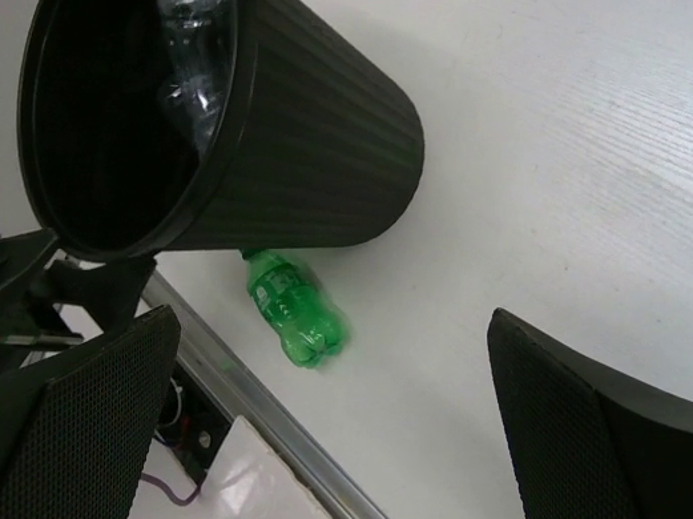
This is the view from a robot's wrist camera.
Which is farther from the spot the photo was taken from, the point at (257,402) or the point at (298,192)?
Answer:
The point at (257,402).
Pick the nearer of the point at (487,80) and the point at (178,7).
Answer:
The point at (178,7).
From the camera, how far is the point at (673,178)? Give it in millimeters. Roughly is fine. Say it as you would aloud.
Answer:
Three hundred eighty-one millimetres.
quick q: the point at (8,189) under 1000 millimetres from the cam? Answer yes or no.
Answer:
Yes.
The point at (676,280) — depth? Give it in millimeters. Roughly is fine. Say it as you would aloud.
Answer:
Three hundred seventy-eight millimetres.
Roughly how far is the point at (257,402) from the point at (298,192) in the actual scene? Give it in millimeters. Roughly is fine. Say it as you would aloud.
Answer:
Three hundred forty-one millimetres.
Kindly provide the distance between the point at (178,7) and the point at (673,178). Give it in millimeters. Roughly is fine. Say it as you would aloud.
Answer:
Three hundred seventy-six millimetres.
